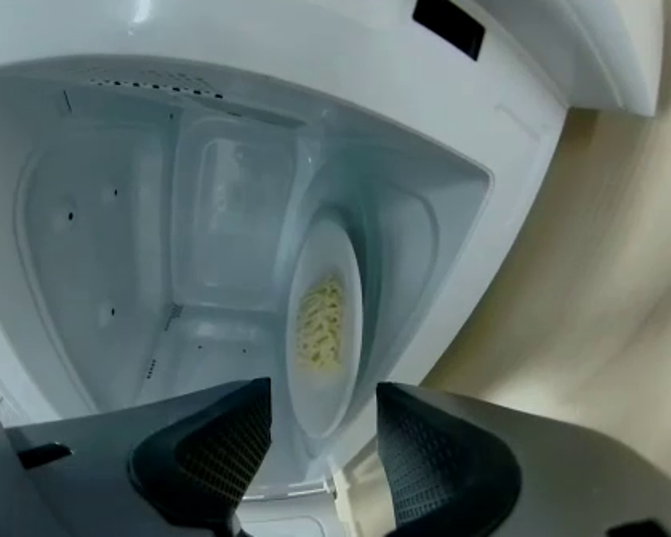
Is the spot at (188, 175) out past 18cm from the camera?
Yep
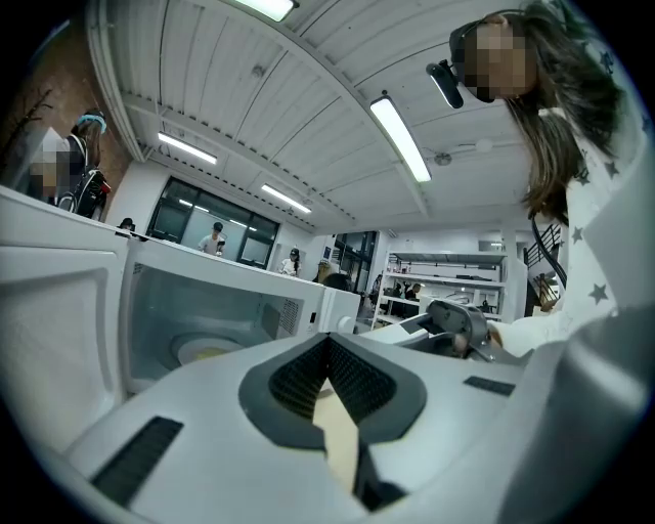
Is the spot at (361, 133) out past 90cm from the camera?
Yep
